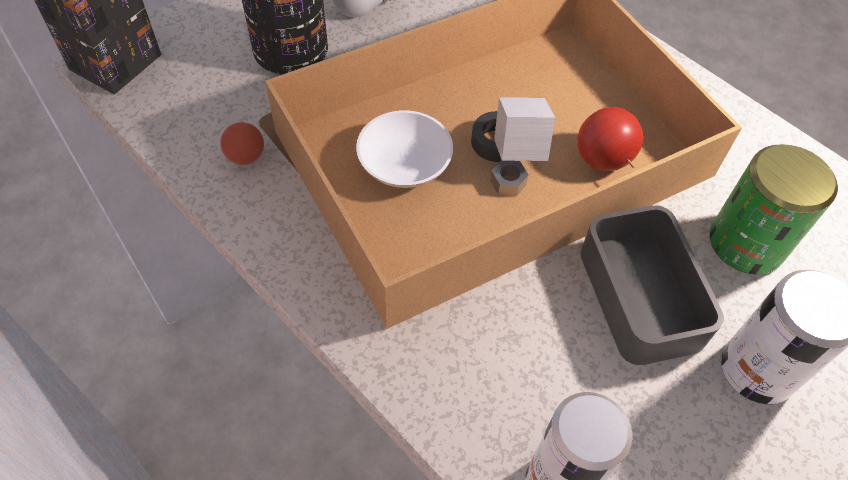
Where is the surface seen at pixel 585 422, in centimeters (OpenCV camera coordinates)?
(10.6, 12.0, 49.8)

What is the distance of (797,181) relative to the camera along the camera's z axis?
0.643m

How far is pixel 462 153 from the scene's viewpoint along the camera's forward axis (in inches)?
31.00

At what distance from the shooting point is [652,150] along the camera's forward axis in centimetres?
79.7

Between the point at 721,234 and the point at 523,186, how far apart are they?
0.192 meters

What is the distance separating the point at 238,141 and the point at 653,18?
5.550ft

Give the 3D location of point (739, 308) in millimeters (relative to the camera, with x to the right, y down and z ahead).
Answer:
(292, 63, 701)

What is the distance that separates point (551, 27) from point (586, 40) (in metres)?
0.044

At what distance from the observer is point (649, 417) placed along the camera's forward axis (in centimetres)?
64.1

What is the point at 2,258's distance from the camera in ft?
5.386

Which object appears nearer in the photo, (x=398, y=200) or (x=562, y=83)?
(x=398, y=200)

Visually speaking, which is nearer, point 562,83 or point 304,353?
point 562,83

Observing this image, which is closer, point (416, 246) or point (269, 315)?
point (416, 246)

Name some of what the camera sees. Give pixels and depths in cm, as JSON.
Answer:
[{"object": "block", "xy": [524, 129], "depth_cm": 71.8}]

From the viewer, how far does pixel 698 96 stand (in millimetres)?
753

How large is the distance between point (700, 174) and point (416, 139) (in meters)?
0.289

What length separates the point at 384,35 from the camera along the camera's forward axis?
88.5cm

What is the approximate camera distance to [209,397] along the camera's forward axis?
1.484m
